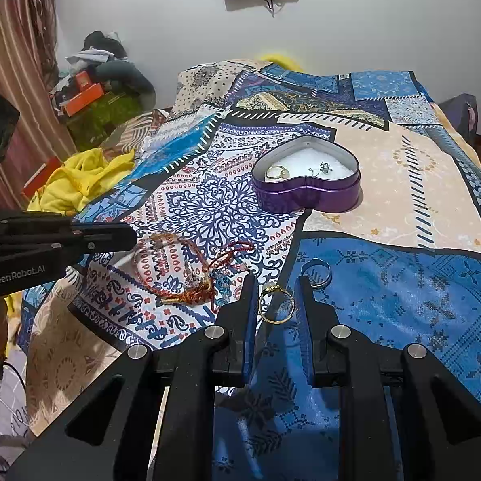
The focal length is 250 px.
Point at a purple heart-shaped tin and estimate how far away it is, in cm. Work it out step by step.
Pixel: (307, 191)
Endpoints: (251, 175), (360, 173)
Size in the image = sqrt((360 - 251)^2 + (175 - 173)^2) = 109 px
Actual size ≈ 10.1 cm
Distance from the camera = focal length * actual size / size in the image = 250 * 10.1 / 109 = 23.2 cm
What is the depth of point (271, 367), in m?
0.125
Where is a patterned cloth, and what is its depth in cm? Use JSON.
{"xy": [421, 303], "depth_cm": 12.7}
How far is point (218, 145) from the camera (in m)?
0.340
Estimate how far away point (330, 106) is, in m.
0.359
